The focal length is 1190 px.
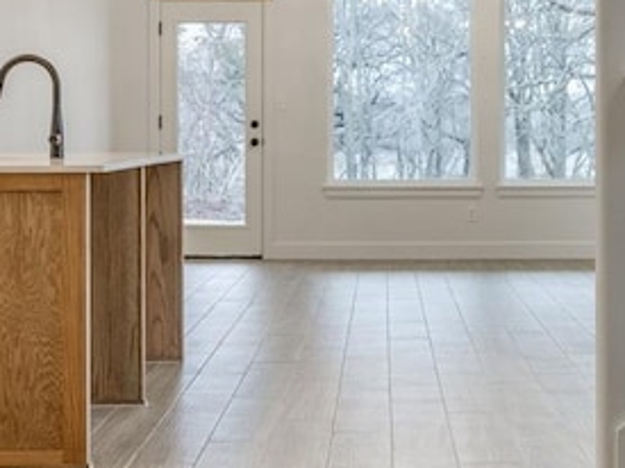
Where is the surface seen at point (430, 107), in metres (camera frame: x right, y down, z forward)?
(0.95, -1.01, 9.51)

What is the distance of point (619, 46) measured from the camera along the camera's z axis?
8.58ft

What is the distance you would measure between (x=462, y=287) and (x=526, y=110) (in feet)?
7.36

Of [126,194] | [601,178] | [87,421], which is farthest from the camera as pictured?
[126,194]

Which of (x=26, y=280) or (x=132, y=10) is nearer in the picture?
(x=26, y=280)

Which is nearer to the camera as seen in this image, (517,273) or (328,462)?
(328,462)

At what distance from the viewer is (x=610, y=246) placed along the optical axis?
8.68 ft

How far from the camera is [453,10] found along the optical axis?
9387mm

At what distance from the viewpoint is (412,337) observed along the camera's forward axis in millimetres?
5855

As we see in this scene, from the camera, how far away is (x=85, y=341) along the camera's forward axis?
12.0ft

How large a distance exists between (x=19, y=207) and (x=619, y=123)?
1.88 meters

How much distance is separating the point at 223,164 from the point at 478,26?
2311 mm

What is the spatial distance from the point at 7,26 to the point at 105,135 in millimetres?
2641

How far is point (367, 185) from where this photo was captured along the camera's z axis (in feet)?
31.1

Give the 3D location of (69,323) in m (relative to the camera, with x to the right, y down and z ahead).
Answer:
(-0.72, 0.26, 3.65)

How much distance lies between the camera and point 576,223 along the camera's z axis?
936 centimetres

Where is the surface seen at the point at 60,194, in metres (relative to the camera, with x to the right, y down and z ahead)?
(-0.75, -0.12, 3.64)

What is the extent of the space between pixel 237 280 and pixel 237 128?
5.78 ft

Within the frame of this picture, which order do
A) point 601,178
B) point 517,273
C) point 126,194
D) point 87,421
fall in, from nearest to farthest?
point 601,178
point 87,421
point 126,194
point 517,273

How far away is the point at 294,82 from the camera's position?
9.42 m

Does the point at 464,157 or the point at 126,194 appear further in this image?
the point at 464,157

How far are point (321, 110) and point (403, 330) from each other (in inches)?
146

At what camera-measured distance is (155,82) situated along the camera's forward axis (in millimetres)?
9523
